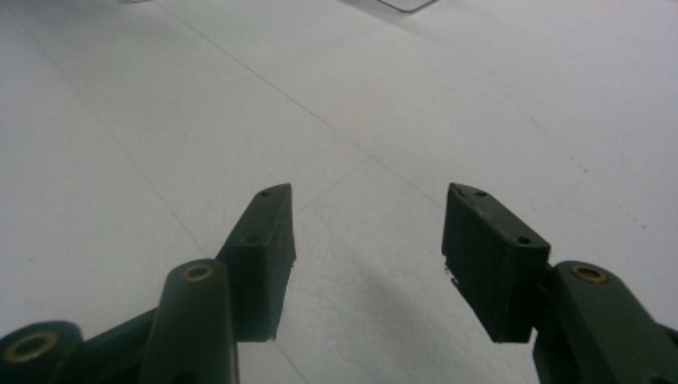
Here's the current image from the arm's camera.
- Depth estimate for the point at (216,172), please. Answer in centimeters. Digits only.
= 17.7
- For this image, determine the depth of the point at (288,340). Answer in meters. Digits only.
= 0.128
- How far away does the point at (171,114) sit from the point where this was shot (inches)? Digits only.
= 8.0
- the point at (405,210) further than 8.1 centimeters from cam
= yes
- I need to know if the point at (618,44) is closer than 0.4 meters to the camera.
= yes
